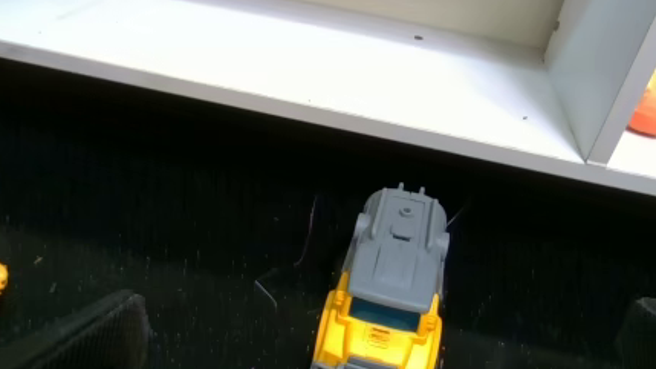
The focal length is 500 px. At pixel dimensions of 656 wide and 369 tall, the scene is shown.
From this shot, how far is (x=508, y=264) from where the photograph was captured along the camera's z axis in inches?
13.45

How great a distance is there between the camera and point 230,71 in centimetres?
31.9

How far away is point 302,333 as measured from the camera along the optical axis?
0.913ft

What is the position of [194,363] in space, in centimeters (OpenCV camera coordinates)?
(-6.7, 9.1, 25.7)

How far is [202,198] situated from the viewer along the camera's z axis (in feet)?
1.197

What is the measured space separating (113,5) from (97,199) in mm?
156

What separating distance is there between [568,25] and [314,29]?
0.197 m

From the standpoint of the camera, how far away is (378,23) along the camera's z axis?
43.3 centimetres

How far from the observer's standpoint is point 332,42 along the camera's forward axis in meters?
0.384

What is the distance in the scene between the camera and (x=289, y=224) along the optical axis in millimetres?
353

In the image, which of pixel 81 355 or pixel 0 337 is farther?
pixel 0 337

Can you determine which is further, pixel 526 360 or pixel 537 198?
pixel 537 198

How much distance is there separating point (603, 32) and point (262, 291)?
25.9 centimetres

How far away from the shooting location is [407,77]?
345 millimetres

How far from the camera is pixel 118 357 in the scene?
9.4 cm

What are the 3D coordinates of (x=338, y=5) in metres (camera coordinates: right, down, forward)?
(0.011, -0.165, 0.454)

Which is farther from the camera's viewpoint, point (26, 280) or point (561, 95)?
point (561, 95)

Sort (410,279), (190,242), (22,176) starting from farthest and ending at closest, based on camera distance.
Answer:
(22,176) → (190,242) → (410,279)

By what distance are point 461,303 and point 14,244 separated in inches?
10.86

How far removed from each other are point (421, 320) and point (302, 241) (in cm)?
13.1

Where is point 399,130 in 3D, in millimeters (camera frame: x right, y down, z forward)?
(43, -32, 290)

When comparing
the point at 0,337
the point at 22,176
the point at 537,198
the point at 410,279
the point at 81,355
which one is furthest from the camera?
the point at 537,198

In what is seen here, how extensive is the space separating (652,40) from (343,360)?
217 mm
